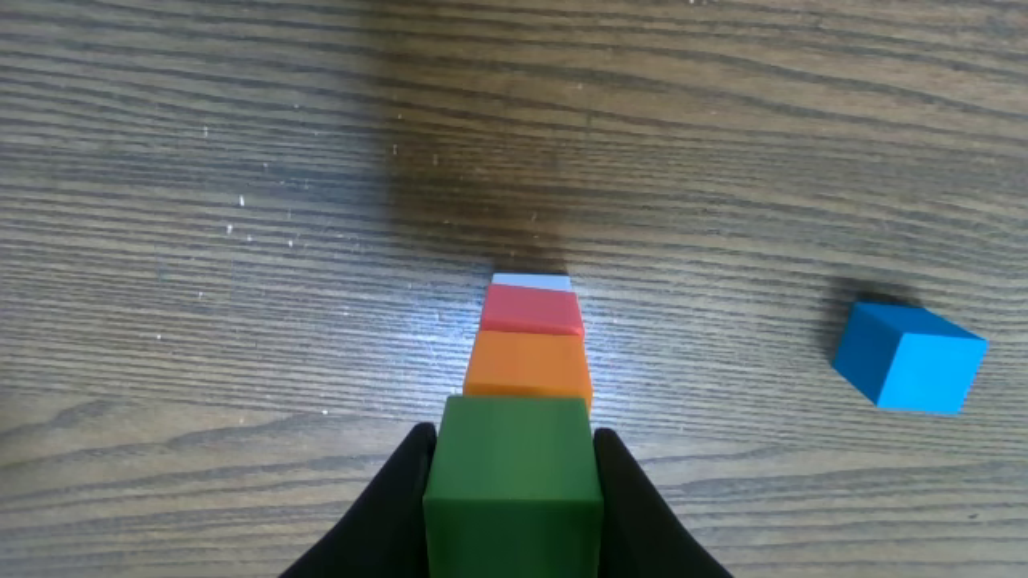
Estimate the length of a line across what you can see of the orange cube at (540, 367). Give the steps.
True span ≈ 2.5 cm
Endpoints: (471, 360), (589, 372)
Apparent span = √((589 - 471)² + (372 - 360)²) = 119 px
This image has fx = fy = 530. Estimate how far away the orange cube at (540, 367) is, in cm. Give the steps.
Depth = focal length · true span / apparent span = 530 · 2.5 / 119 = 11.1 cm
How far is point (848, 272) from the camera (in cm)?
17.5
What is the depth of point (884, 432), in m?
0.195
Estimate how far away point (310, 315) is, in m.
0.184
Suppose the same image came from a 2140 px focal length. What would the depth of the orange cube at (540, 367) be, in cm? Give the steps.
Depth = focal length · true span / apparent span = 2140 · 2.5 / 119 = 45.0 cm
